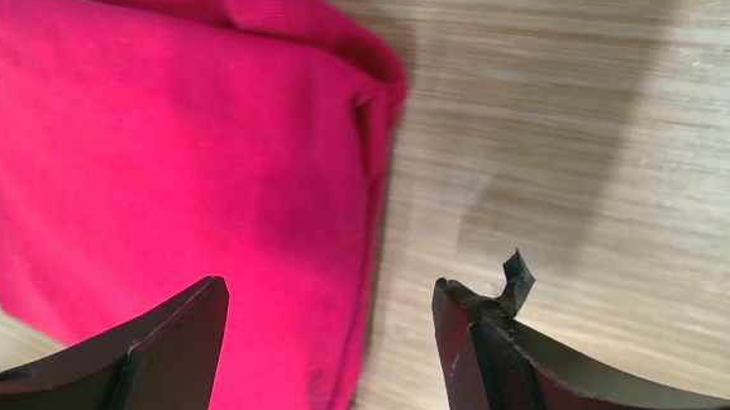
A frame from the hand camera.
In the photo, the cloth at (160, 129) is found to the left of the gripper.
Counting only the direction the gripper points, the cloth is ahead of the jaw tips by four centimetres.
